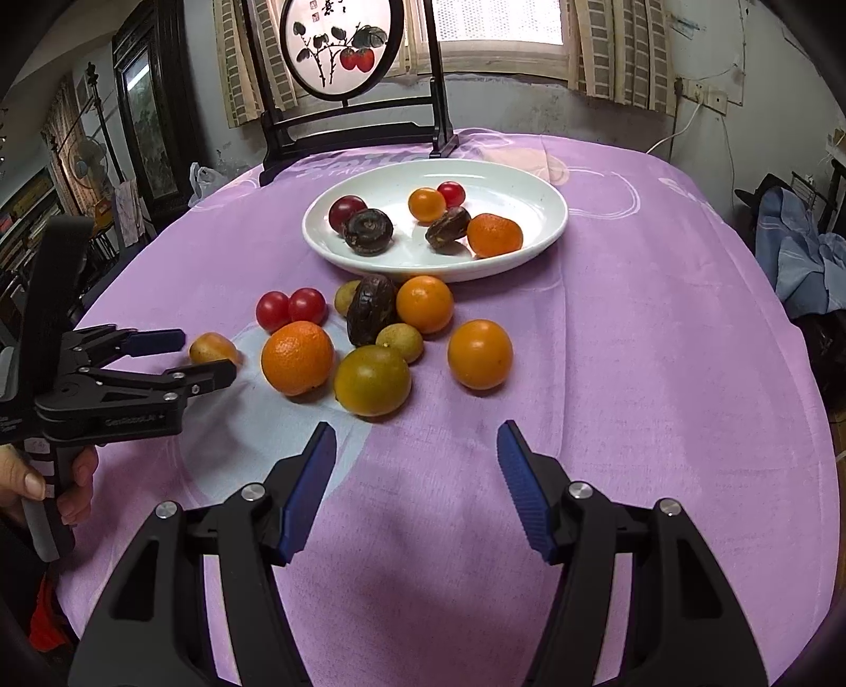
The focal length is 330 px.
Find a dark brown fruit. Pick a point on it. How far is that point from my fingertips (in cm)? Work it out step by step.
Where the fingertips would meet: pixel (421, 434), depth ≈ 12.9 cm
Dark brown fruit: pixel (371, 311), depth ≈ 18.8 cm
Ahead = object depth − fingertip depth = 18.8 − 12.9 = 5.9 cm
Right of the fingertips ≈ -2.9 cm
Down from the fingertips ≈ -5.6 cm
Distance = √(ahead² + right² + down²) = √(5.9² + (-2.9)² + (-5.6)²) = 8.6 cm
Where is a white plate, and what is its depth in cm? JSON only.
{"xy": [497, 189], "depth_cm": 33.6}
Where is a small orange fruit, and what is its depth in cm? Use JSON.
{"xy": [492, 234], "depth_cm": 22.7}
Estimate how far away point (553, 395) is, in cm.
16.9
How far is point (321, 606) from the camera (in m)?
0.11
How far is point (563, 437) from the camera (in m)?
0.15
